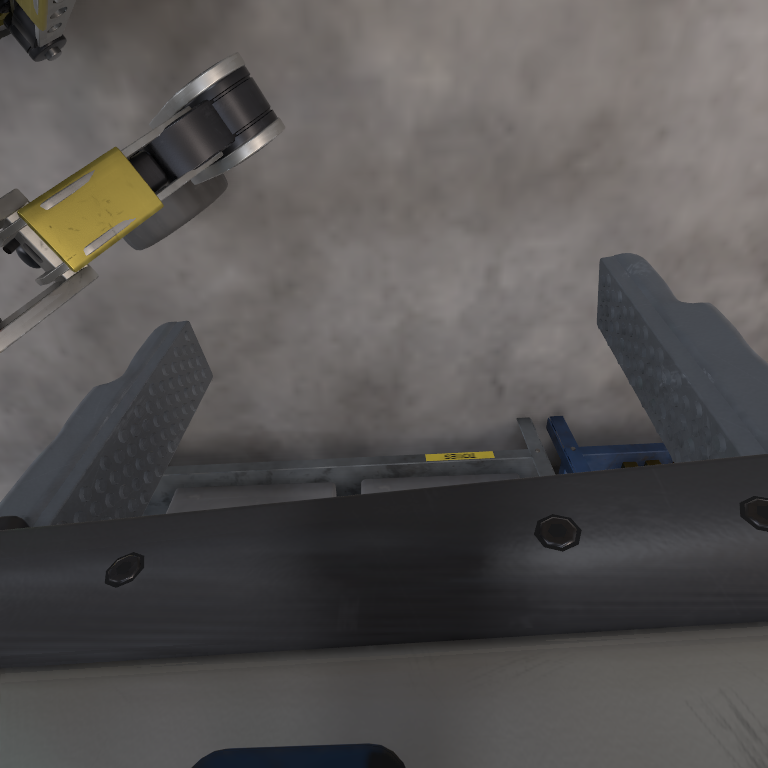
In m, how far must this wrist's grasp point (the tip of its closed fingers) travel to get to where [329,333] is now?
1.102

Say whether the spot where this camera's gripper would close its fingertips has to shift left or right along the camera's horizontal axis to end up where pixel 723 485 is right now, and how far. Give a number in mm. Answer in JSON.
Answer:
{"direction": "right", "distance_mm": 35}

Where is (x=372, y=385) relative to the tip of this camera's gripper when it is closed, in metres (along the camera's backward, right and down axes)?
(-1.173, -0.030, 0.021)

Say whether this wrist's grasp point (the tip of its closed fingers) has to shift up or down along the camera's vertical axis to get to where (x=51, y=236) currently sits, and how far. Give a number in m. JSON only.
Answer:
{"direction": "up", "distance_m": 0.119}

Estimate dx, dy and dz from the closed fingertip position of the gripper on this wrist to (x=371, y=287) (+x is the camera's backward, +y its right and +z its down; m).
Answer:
(-1.033, -0.029, -0.192)

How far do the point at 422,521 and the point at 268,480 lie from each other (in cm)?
126.6

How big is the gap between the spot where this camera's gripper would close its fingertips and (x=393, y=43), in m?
0.972

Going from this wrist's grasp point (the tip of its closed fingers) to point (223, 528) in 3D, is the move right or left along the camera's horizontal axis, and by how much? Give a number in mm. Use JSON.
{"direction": "left", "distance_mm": 22}

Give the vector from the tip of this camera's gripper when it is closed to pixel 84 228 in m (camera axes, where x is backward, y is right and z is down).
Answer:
(-0.370, -0.288, -0.131)

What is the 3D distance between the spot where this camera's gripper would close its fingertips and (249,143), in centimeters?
54.3

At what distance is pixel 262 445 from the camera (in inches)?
55.68

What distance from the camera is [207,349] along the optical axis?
4.114 feet

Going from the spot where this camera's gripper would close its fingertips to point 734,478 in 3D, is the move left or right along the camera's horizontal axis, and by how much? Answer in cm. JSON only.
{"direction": "right", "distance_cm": 3.7}

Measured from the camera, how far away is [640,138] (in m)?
1.038

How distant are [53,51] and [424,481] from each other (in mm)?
1045

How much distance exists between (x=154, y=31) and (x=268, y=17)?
7.63 inches

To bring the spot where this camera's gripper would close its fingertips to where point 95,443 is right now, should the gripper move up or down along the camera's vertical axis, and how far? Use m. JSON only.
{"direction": "down", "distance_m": 0.030}

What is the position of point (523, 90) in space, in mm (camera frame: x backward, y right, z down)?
(-986, 252, -531)

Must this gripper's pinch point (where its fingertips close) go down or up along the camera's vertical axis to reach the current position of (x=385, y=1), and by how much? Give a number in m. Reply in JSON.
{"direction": "up", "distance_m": 0.618}

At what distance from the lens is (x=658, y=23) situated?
0.938 meters
